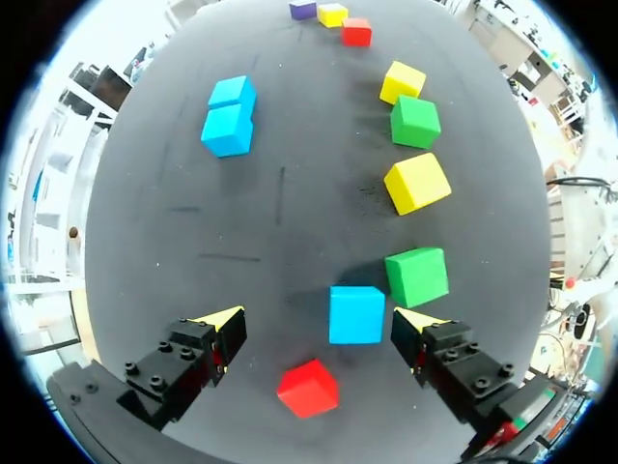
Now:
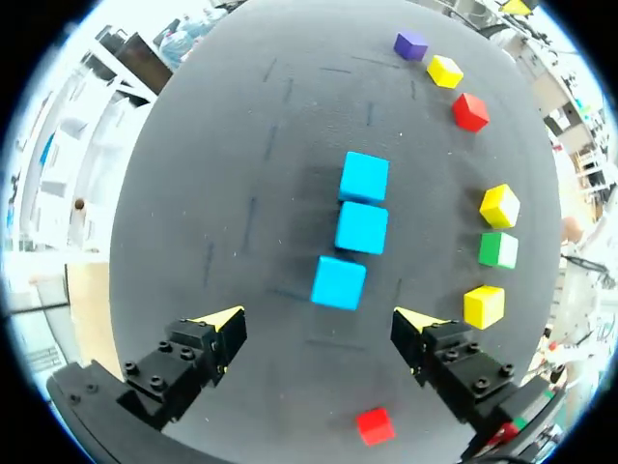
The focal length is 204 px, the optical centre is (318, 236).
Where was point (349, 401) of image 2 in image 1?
[261, 344]
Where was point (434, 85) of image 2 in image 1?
[324, 28]
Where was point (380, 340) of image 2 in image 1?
[273, 246]
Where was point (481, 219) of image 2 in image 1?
[384, 104]
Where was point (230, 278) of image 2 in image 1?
[149, 212]
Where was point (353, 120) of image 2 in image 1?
[241, 70]
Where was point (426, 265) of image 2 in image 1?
[312, 152]
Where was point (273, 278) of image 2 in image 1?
[174, 199]
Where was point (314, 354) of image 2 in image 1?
[208, 272]
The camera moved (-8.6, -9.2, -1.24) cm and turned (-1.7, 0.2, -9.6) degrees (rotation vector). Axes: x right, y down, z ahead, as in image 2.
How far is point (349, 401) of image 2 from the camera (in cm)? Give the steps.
Match in image 1: (261, 344)
Lens distortion: too large to triangulate
Depth ≈ 14.9 cm
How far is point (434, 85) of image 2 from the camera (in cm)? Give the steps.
Match in image 1: (324, 28)
Lens distortion: too large to triangulate
Depth ≈ 16.4 cm
